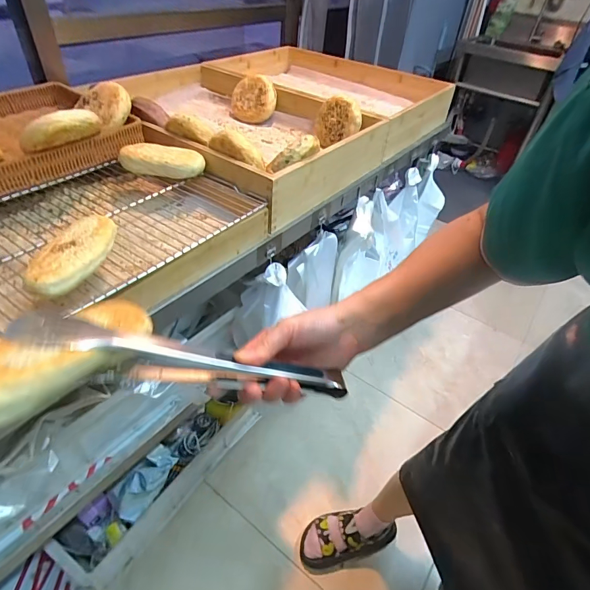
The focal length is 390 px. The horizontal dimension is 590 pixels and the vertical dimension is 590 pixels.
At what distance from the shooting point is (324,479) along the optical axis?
3.914 feet

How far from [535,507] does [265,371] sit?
0.417m

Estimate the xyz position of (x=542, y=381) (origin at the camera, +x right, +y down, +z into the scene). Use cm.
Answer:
(31.4, 11.0, 49.4)

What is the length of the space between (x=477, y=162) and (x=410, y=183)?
1.830 m

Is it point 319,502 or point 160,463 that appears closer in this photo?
point 160,463

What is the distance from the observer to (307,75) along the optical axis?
4.345 feet

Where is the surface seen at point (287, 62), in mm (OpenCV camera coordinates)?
(-25, -766, 1282)

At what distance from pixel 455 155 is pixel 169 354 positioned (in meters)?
2.697

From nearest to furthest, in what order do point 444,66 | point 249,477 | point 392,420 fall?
point 249,477
point 392,420
point 444,66

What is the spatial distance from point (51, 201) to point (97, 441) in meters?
0.407

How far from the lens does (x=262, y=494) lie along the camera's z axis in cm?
110.5

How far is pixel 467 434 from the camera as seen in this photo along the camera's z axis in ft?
2.120

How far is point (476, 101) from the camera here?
7.466 feet

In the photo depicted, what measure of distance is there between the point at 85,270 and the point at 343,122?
0.639 m

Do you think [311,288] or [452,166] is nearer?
[311,288]

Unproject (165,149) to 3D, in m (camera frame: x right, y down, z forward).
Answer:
(-0.219, -0.246, 0.661)

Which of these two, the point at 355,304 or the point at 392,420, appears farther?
the point at 392,420

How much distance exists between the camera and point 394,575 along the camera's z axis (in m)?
0.955

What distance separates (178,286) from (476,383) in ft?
4.067

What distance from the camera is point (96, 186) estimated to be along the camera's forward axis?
684 mm

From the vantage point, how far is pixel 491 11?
6.092 ft

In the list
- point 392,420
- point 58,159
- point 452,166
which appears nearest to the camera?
point 58,159

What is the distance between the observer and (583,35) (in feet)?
5.619
